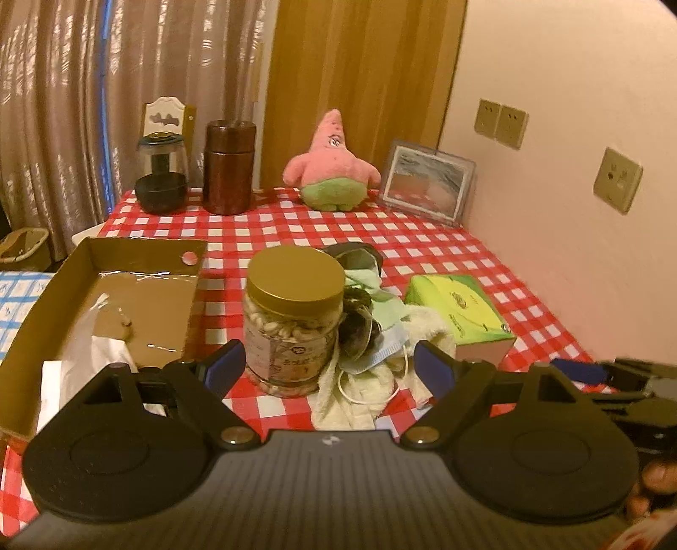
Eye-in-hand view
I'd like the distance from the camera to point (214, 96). 129.2 centimetres from the camera.
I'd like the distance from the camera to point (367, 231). 67.0 centimetres from the camera.
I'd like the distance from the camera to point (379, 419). 30.7 centimetres from the camera.
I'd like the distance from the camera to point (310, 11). 55.8 centimetres from the camera.
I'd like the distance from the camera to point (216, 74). 122.8 centimetres from the camera.
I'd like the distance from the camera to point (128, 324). 35.0 centimetres from the camera.
